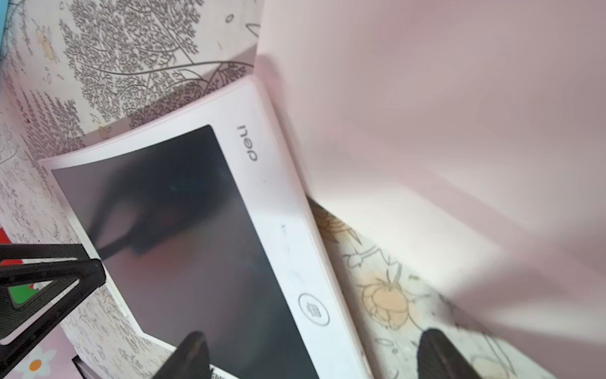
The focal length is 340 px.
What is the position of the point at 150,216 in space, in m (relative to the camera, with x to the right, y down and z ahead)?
(-0.079, 0.013, 0.181)

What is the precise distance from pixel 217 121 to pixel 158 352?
0.866ft

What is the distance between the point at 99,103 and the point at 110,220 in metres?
0.078

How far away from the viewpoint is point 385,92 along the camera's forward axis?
80 millimetres

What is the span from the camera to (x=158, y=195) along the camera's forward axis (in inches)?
6.44

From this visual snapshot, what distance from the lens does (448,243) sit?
0.090 meters

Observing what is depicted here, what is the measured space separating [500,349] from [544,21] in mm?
81

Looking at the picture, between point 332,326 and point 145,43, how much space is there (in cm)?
12.1

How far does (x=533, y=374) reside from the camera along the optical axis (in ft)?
0.309

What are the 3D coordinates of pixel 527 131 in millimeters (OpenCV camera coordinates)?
(46, -11, 67)

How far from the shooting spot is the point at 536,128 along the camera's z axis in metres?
0.066

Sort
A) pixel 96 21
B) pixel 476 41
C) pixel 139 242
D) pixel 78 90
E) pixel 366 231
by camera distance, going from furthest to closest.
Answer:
pixel 139 242, pixel 78 90, pixel 96 21, pixel 366 231, pixel 476 41

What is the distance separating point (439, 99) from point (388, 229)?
0.040 metres

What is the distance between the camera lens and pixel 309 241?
11.4cm

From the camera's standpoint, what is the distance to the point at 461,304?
97 mm

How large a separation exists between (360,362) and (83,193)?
0.655 ft

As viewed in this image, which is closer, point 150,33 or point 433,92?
point 433,92

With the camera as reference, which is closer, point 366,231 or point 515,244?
point 515,244

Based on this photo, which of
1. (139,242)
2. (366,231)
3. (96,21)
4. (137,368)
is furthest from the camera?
(137,368)

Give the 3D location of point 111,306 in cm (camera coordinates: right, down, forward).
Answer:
(-18.2, 10.2, 33.7)

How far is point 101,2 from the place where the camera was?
0.132m

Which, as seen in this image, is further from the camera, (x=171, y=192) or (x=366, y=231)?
(x=171, y=192)

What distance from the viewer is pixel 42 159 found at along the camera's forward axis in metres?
0.264
